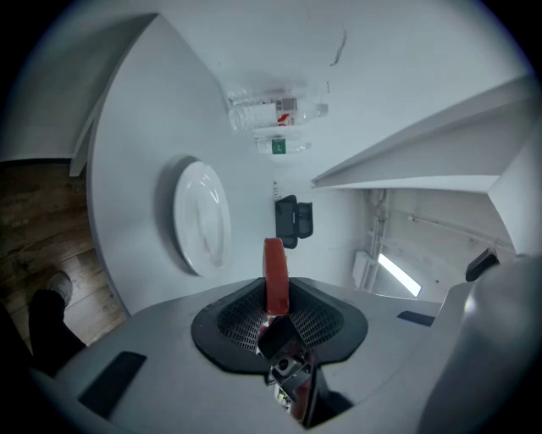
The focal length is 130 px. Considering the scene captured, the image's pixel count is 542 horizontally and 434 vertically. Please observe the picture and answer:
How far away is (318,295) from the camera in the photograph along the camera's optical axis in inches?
2.82

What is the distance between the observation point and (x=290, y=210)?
1.158 metres

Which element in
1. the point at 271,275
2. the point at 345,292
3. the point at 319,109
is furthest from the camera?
the point at 319,109

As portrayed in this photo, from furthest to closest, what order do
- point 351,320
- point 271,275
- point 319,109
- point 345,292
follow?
point 319,109, point 271,275, point 345,292, point 351,320

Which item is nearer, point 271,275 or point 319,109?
point 271,275

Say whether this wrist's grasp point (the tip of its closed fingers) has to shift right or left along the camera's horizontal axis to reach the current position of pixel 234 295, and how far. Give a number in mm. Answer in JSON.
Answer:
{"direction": "left", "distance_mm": 33}

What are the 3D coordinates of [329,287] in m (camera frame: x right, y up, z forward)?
(0.040, -0.051, 0.081)

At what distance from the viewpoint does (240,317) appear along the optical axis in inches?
2.84

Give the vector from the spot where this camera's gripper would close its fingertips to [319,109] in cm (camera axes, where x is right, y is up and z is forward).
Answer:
(9.4, 28.9, 11.1)

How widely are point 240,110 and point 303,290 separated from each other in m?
0.343

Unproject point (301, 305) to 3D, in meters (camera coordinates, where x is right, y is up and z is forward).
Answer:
(0.021, -0.064, 0.081)

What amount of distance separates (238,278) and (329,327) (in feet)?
0.970

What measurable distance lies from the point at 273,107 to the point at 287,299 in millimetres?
324

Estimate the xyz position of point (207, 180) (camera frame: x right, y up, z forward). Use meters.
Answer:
(-0.100, 0.055, 0.178)

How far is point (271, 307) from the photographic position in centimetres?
9.2

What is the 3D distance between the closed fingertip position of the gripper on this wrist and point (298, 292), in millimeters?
27

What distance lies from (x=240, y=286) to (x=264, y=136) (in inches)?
21.69

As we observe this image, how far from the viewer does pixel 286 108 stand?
217 mm

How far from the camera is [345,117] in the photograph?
0.984 ft

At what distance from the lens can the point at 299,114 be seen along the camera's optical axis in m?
0.225

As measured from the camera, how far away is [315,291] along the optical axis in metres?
0.077

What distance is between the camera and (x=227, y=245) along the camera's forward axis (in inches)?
8.93

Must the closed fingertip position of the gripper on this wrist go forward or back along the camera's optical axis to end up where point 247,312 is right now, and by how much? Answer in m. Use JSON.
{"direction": "back", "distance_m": 0.030}

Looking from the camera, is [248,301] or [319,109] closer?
[248,301]

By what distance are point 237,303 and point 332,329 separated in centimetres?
5.9

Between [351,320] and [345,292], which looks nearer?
[351,320]
